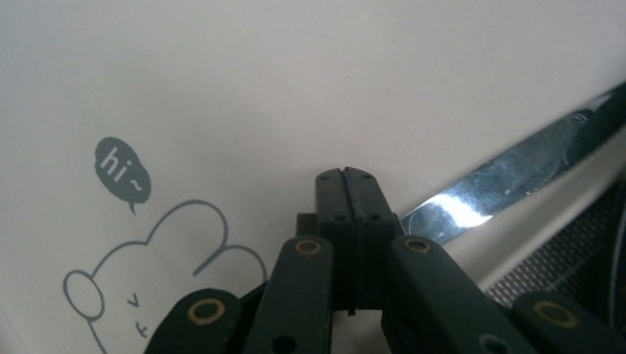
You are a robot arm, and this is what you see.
**Question:** Guess how far the point at (374, 25) is from the lens. In centimeters, please. Digits only.
**Answer:** 11.6

**Question:** What distance is the shiny knife blade near (502, 177) from the camera at (centimeters)? Digits only.
**Answer:** 10.5

**Question:** At what distance from the camera does the point at (595, 118) appear (centimeters)? Digits only.
**Answer:** 10.2

